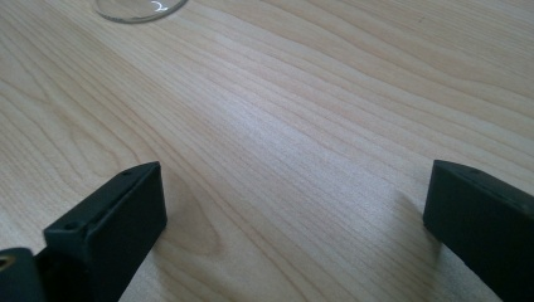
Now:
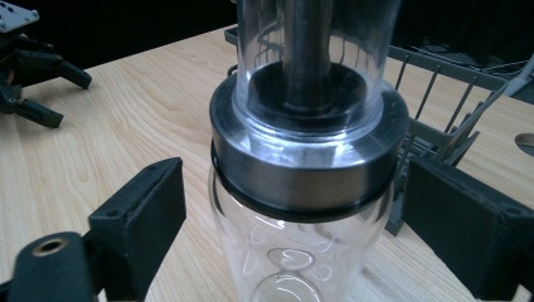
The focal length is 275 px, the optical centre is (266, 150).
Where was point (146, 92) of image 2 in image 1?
out of view
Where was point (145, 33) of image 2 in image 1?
out of view
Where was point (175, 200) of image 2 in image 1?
on the gripper
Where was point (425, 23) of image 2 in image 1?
out of view
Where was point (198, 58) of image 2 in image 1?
out of view
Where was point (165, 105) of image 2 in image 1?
out of view
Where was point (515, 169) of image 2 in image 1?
out of view
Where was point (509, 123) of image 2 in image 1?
out of view
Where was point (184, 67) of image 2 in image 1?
out of view
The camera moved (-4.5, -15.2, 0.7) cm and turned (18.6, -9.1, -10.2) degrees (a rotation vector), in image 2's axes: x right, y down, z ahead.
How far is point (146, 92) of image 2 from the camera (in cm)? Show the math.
Match in image 1: out of view, so can't triangulate
Estimated depth ≈ 39.7 cm
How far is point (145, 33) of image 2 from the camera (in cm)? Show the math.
Match in image 1: out of view, so can't triangulate
Estimated depth ≈ 137.7 cm
